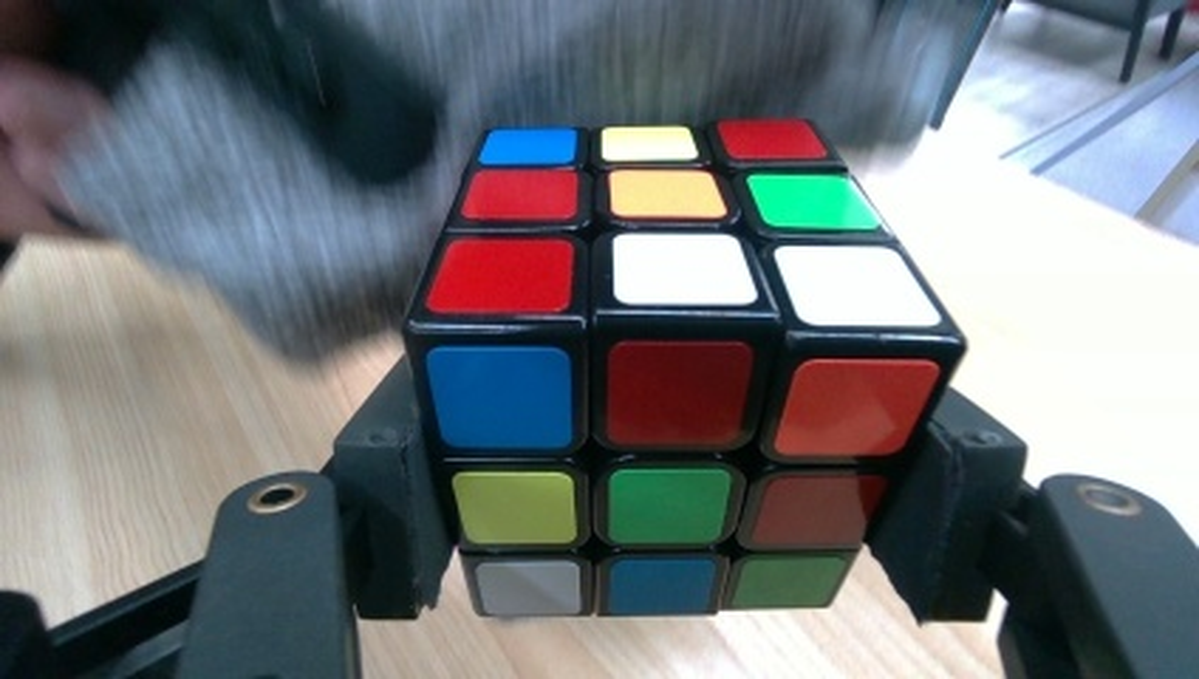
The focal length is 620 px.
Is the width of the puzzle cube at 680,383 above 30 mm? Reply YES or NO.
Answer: YES.
